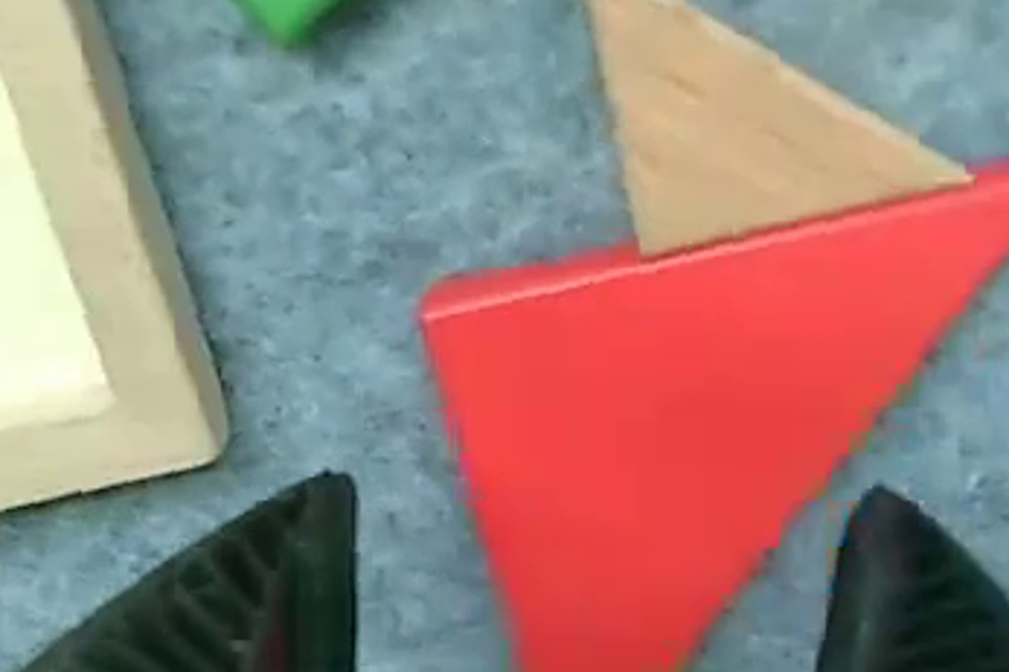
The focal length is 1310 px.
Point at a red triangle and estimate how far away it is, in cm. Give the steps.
Location: (649, 411)
Opposite edges: (540, 266), (821, 488)
Apparent size = √((821 - 540)² + (488 - 266)²) = 358 px
Real size ≈ 4.0 cm
Depth = focal length · real size / apparent size = 1310 · 4.0 / 358 = 14.6 cm
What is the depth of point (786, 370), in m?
0.14
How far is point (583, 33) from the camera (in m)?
0.14
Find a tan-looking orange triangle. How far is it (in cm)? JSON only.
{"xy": [734, 138], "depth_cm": 13.6}
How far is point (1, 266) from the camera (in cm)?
15.4
